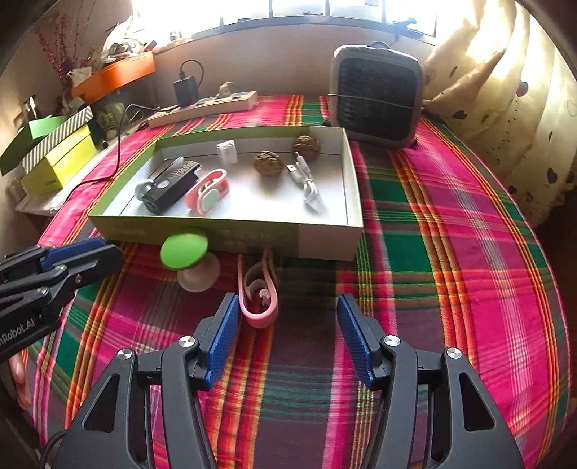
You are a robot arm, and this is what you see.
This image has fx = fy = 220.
<question>Camera distance of the spot at (312, 349)?</question>
<answer>11.3 centimetres</answer>
<question>What depth would a depth sensor at the camera report for the spot at (422, 131)?</question>
<answer>30.9 centimetres</answer>
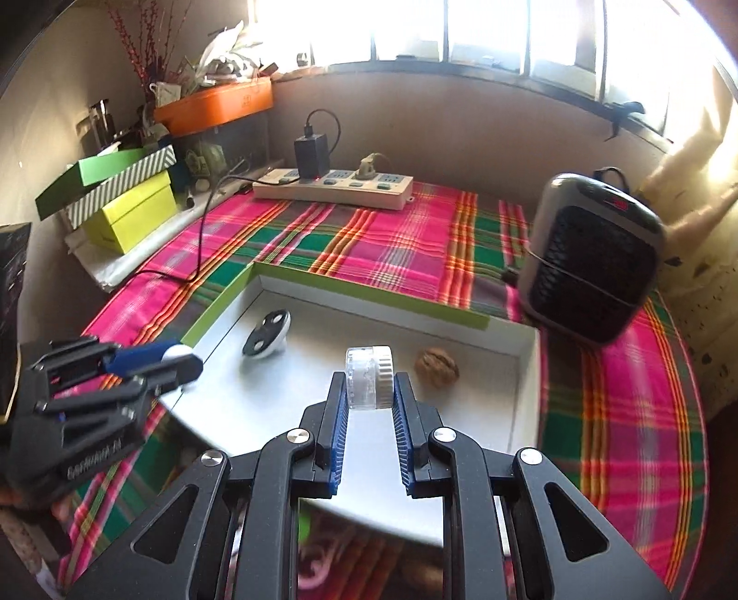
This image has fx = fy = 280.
<question>Camera distance of the spot at (295, 334)?</question>
<answer>22.0 centimetres</answer>
<question>What depth would a depth sensor at the camera report for the spot at (133, 328)?</question>
<answer>23.2 centimetres</answer>
